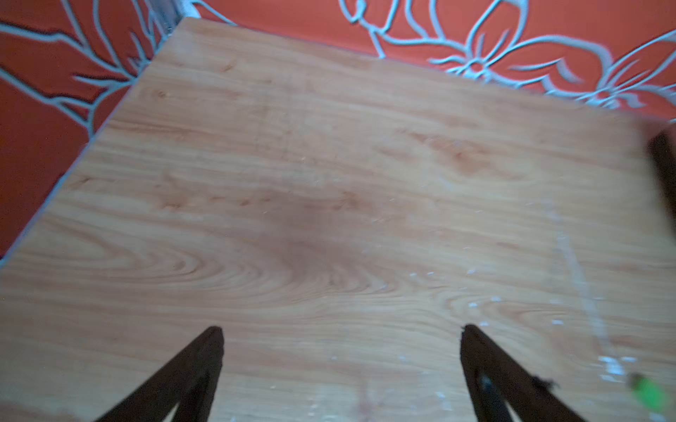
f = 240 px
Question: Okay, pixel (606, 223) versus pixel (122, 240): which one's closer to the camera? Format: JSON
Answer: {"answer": "pixel (122, 240)"}

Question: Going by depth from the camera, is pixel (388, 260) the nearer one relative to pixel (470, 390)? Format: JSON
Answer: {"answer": false}

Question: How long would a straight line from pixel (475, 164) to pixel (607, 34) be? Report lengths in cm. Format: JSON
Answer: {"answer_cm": 26.3}

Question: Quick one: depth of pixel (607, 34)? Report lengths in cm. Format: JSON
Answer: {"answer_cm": 33.0}

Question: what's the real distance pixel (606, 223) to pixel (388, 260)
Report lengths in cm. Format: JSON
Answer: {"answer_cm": 29.4}

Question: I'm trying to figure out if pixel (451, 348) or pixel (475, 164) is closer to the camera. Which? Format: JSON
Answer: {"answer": "pixel (451, 348)"}

